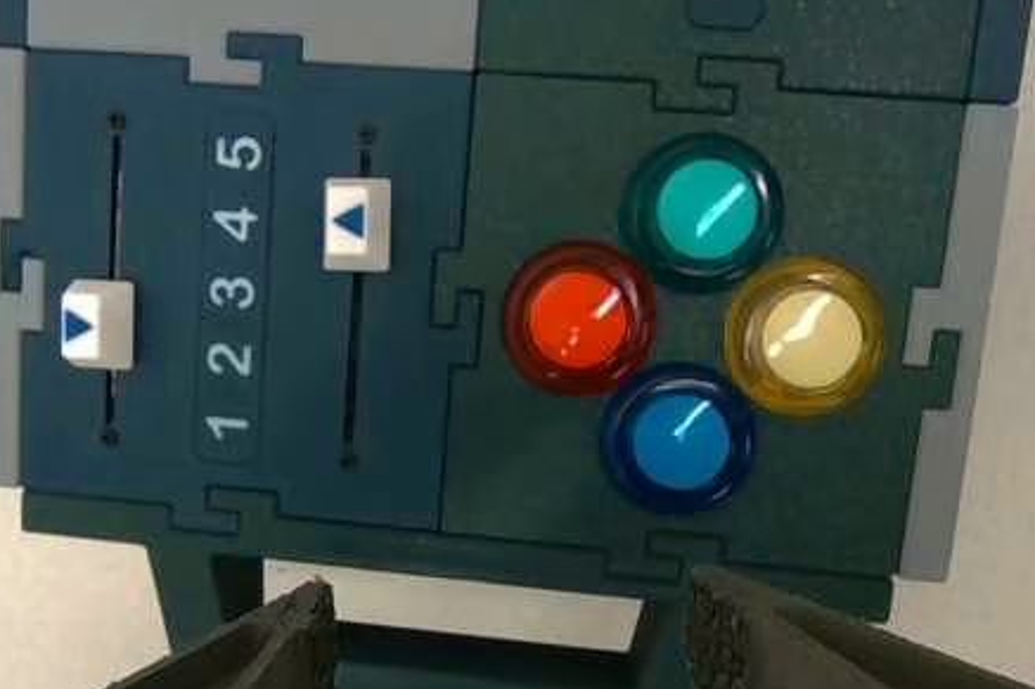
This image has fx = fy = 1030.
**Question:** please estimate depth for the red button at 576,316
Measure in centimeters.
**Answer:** 20.8 centimeters

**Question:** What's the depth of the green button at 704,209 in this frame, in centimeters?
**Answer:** 20.2 centimeters

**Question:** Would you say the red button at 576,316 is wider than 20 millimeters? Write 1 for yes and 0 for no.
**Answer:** 1

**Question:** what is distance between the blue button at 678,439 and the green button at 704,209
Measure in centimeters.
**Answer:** 4.6 centimeters

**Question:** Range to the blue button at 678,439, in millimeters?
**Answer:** 209 millimeters

